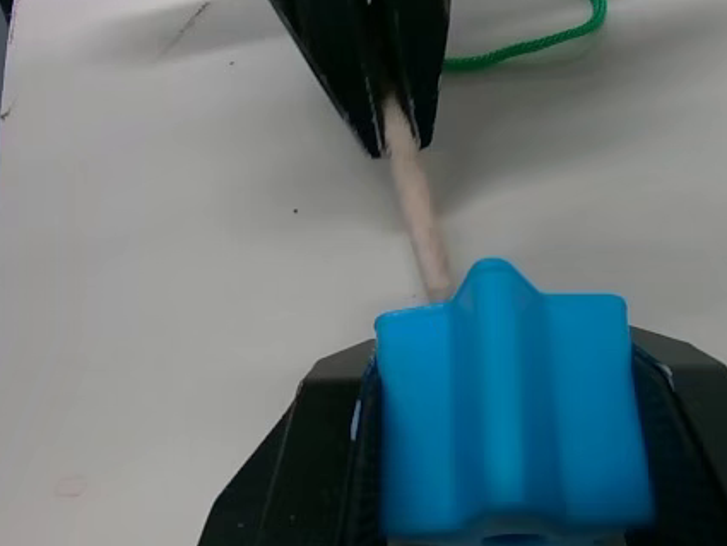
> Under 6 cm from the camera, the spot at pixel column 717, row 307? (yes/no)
no
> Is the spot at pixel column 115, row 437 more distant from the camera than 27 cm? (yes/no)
no
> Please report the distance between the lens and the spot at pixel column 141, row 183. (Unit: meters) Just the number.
0.141
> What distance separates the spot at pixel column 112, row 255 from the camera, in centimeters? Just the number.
13.1
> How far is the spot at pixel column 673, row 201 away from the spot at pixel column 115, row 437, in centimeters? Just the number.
10.3
